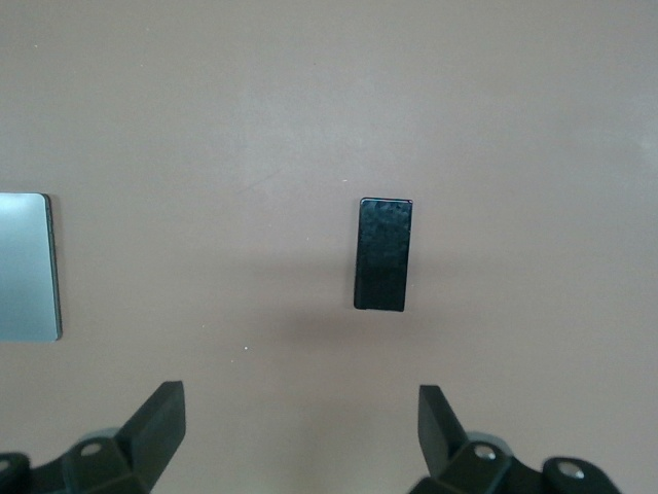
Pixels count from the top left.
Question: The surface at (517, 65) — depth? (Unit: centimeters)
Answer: 53 cm or so.

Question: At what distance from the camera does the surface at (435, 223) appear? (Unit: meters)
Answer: Depth: 0.56 m.

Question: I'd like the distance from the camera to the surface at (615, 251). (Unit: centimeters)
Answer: The depth is 56 cm.

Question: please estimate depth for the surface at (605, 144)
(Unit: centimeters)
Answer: Roughly 54 cm.

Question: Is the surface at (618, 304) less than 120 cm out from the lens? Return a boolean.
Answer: true

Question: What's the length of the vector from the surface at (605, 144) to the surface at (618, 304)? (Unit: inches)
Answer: About 9 in, straight-line.

